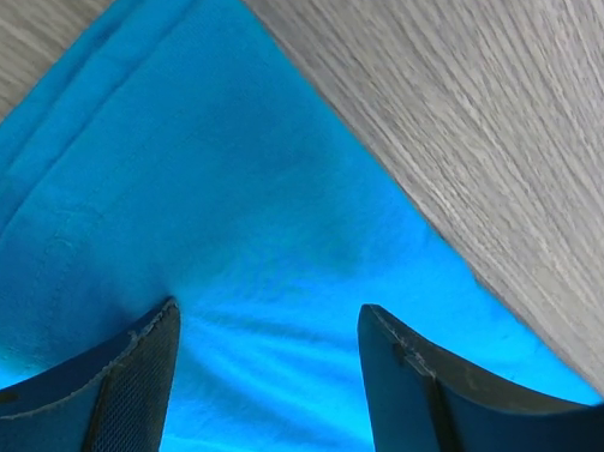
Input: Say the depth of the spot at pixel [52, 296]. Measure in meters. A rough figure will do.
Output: 0.13 m
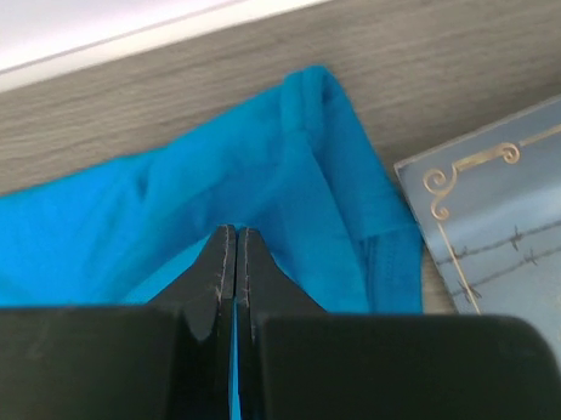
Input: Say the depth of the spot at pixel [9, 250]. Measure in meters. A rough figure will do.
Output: 0.26 m
